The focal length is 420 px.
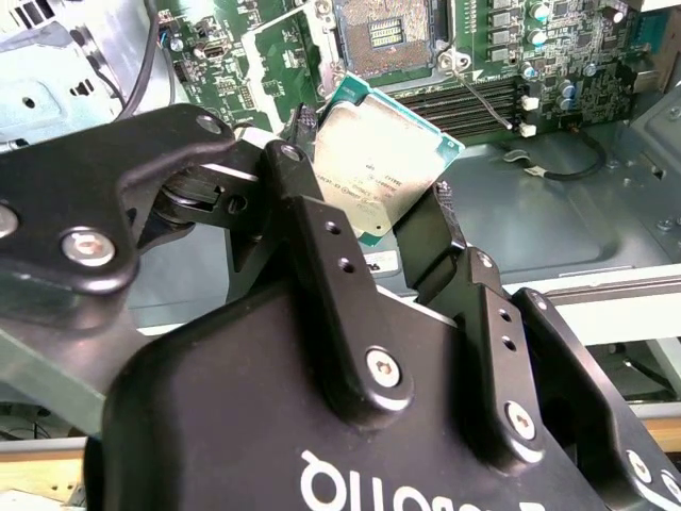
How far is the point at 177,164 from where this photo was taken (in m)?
0.09

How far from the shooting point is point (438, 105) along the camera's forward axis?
0.30 m

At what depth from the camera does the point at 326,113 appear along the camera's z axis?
0.477 feet

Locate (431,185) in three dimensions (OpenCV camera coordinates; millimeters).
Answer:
(34, -25, 154)

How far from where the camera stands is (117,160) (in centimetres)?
8.1

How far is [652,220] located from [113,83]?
341 millimetres

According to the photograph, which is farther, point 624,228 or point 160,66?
point 160,66

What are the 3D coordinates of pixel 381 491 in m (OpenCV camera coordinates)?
(0.006, 0.034, 0.060)

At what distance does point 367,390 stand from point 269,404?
0.01 metres

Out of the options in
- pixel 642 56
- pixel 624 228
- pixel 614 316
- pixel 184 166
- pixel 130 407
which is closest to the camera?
pixel 130 407

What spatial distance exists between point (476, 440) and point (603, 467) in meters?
0.03

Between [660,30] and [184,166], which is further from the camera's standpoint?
[660,30]

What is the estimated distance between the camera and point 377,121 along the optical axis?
144mm

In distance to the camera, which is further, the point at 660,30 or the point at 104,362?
the point at 660,30

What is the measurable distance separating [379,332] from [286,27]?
0.25m

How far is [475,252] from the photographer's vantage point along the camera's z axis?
12.4 centimetres

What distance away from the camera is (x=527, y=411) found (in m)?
0.08

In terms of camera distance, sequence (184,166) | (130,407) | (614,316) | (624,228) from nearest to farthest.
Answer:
(130,407)
(184,166)
(614,316)
(624,228)

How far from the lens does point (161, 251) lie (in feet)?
1.00

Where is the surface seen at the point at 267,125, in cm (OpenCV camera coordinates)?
(-5.2, -9.5, 31.1)

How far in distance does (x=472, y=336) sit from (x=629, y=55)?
0.28 metres

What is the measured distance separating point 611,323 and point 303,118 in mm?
187

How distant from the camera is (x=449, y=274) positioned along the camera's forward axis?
12.5 centimetres
